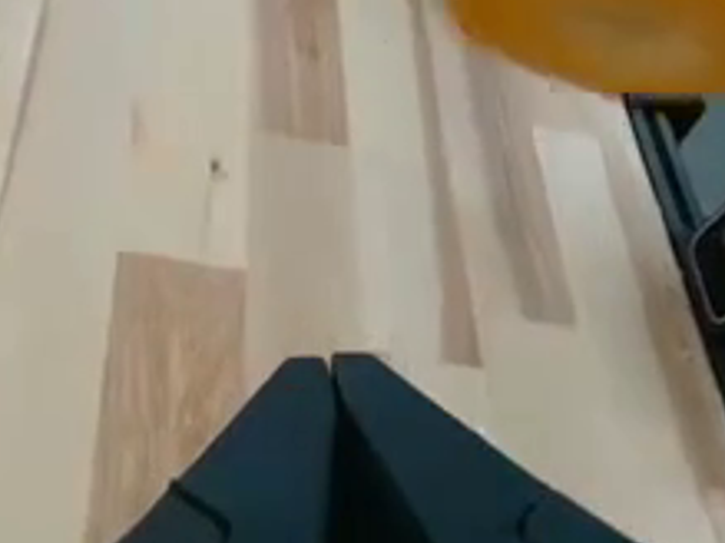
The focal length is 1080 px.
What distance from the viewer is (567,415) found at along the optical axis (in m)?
0.40

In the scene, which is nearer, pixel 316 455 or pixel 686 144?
pixel 316 455

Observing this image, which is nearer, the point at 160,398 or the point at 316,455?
the point at 316,455

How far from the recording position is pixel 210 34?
462 mm

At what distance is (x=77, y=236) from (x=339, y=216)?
0.341ft

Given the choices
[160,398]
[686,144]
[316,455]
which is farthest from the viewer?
[686,144]

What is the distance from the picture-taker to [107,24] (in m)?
0.44

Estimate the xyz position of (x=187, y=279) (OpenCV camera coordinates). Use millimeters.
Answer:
(-63, 3, 376)

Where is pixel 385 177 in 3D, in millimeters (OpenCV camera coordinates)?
(8, -39, 443)

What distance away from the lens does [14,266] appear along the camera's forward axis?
0.35m

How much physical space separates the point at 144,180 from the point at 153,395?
9.3cm

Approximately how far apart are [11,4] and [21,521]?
23.0 cm

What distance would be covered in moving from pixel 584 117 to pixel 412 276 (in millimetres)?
151

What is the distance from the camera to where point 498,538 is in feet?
0.23

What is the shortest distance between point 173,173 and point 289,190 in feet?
0.15

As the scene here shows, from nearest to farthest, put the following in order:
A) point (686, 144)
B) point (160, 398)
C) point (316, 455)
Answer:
point (316, 455) → point (160, 398) → point (686, 144)

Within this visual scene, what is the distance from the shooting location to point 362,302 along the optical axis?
39.7 cm

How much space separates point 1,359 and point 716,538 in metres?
0.25

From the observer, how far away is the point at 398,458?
8.2 cm

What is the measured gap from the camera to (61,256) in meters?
0.36

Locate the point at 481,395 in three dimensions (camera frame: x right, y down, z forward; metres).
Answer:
(0.040, 0.043, 0.388)

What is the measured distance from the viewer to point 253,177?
0.42 meters
